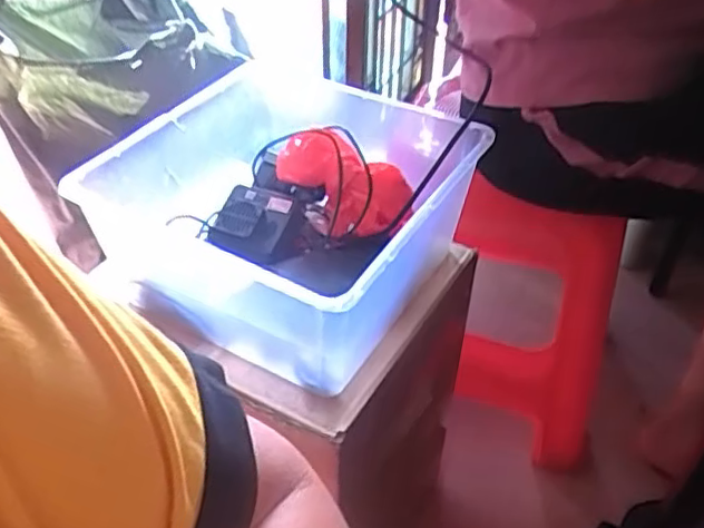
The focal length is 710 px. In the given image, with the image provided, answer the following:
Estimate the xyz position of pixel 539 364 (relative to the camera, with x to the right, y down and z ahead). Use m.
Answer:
(0.278, 0.149, 1.058)

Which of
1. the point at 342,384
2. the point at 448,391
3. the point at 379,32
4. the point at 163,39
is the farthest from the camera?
the point at 379,32

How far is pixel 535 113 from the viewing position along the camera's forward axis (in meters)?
0.735

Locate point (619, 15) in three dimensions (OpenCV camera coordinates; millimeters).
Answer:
(259, -240, 689)

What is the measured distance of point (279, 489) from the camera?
0.874 feet

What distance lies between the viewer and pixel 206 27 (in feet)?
3.642

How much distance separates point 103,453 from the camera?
0.202 metres

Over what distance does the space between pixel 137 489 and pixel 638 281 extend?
4.750 ft

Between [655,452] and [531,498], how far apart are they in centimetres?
21.0

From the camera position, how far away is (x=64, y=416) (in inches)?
7.58

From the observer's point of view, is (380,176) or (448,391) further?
(448,391)

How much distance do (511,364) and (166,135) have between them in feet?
2.067

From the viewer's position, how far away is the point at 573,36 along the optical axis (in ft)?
2.333

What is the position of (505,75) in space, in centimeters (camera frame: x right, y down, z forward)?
(16.0, -19.7, 74.4)

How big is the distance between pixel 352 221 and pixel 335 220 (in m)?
0.020

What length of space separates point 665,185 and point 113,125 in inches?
29.94

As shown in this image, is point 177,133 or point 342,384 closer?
point 342,384

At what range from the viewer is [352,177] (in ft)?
2.447

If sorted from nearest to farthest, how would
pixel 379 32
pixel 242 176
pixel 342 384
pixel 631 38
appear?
pixel 342 384 < pixel 631 38 < pixel 242 176 < pixel 379 32

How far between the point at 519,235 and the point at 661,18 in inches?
13.12

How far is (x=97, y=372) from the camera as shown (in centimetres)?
20.8

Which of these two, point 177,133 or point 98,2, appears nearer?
point 177,133

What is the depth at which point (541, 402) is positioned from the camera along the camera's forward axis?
110.0cm
